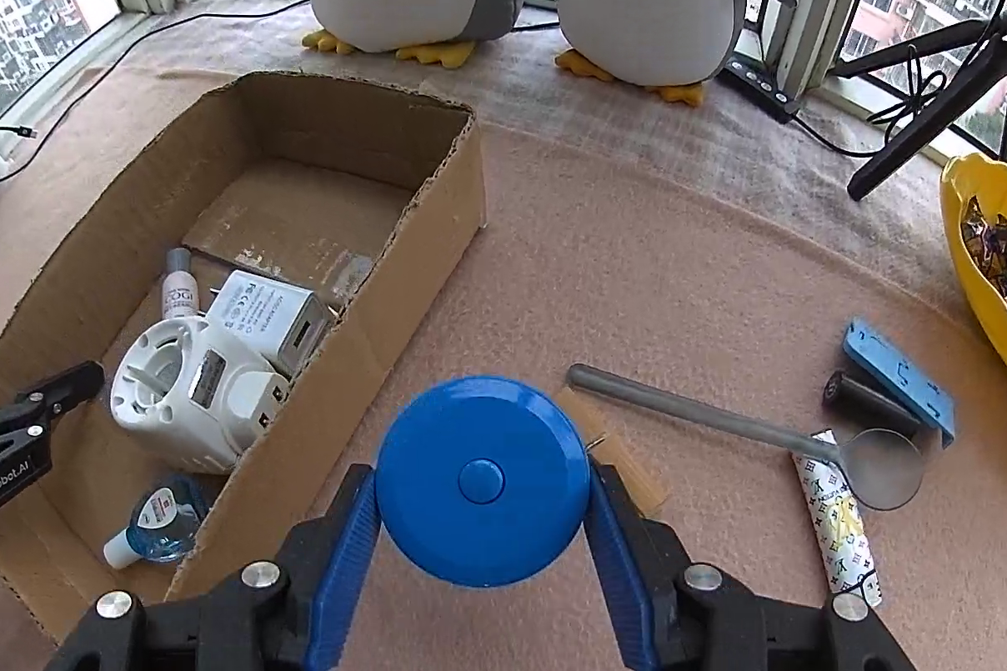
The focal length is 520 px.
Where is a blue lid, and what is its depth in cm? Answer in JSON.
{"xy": [479, 471], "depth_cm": 11.0}
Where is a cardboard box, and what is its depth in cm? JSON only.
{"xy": [341, 188], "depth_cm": 26.5}
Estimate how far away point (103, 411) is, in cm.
20.9
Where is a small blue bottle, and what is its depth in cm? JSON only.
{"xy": [165, 523], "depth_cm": 16.2}
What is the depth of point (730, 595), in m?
0.068
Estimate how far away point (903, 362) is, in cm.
19.3
